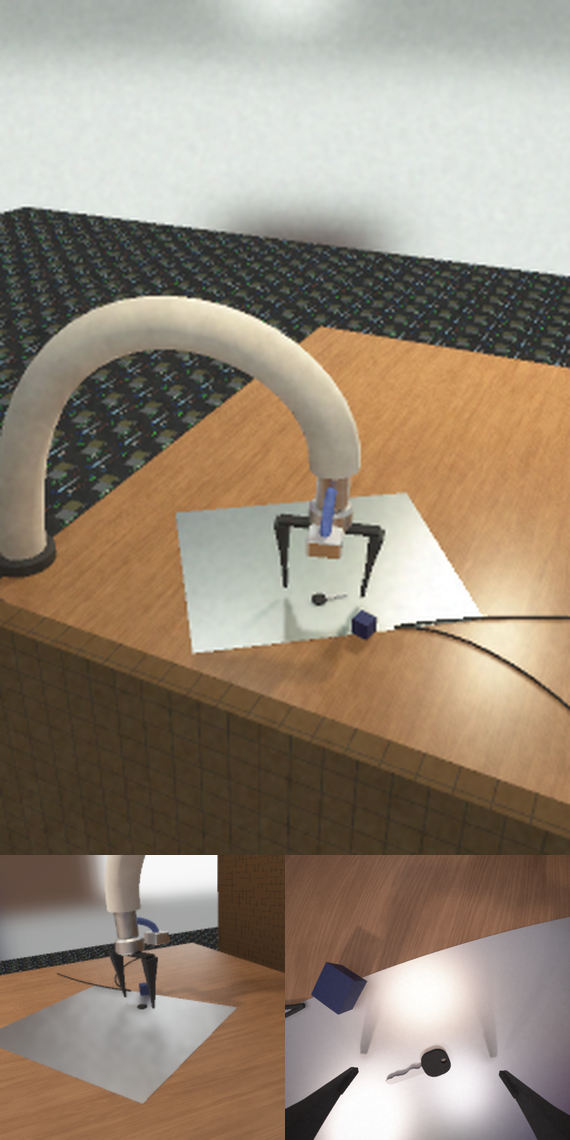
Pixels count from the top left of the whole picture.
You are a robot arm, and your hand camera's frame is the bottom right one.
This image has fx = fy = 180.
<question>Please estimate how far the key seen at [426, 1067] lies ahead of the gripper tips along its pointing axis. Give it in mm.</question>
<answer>7 mm</answer>
